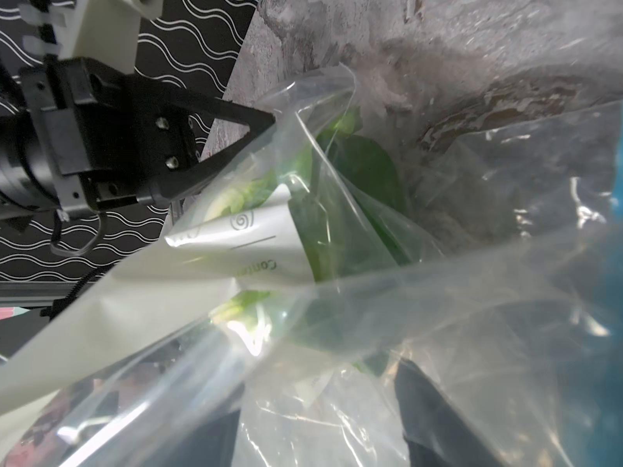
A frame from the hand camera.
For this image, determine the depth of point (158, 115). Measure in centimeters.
Around 16.4 centimeters.
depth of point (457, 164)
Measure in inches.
Around 5.4 inches.
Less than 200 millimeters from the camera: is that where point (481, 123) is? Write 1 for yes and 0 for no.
1
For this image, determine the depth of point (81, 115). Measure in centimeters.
Around 14.1 centimeters.
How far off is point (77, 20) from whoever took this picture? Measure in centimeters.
Around 15.0 centimeters.
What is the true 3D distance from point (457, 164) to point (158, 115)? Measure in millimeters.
Around 177 millimeters.
